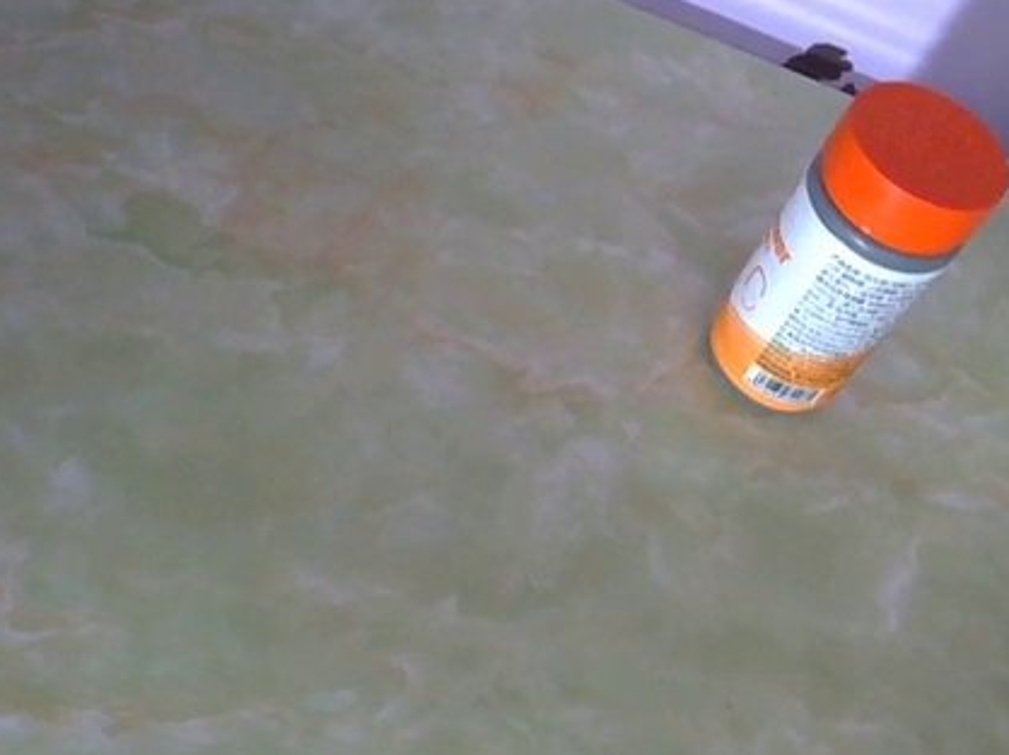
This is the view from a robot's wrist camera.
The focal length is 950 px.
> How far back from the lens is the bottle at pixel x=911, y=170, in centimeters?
26.2 cm
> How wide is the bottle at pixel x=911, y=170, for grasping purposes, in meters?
0.048 m
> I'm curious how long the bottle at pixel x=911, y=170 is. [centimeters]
11.2 cm
